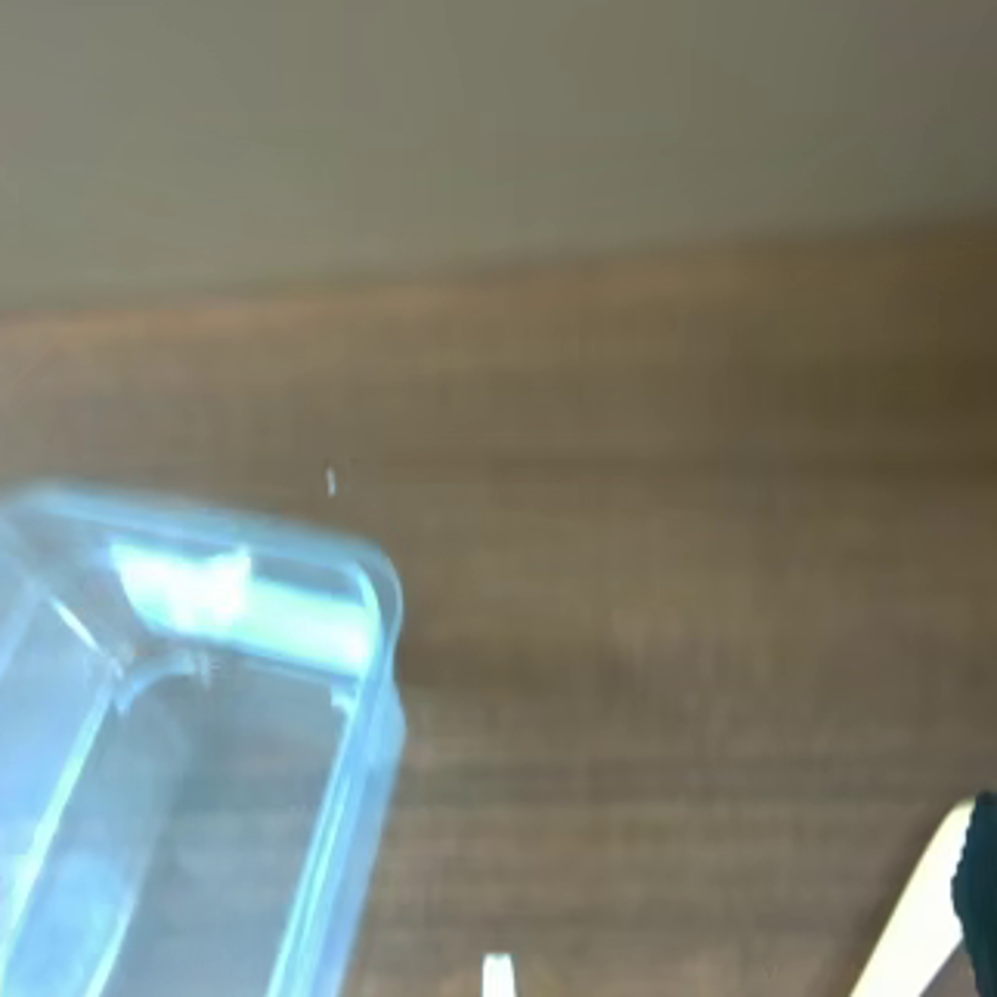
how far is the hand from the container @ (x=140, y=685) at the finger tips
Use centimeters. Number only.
30.0
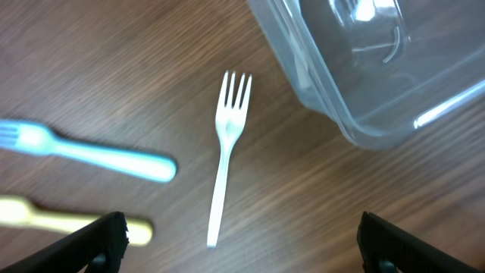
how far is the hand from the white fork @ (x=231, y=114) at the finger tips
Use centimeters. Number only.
13.3
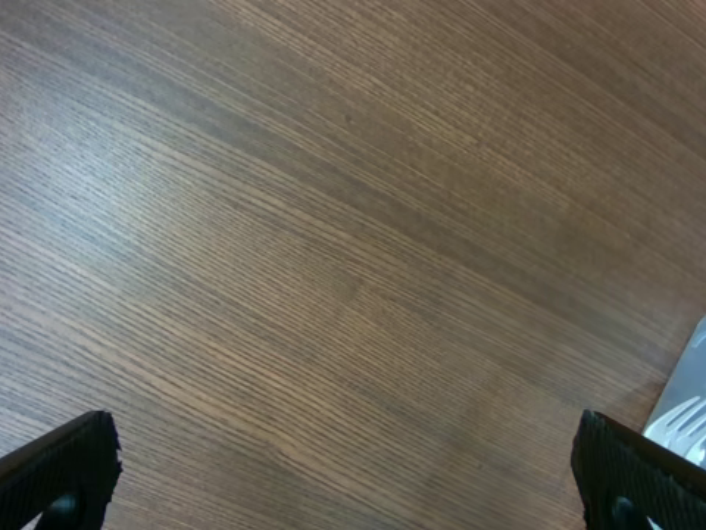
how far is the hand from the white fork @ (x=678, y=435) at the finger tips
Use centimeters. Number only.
29.2
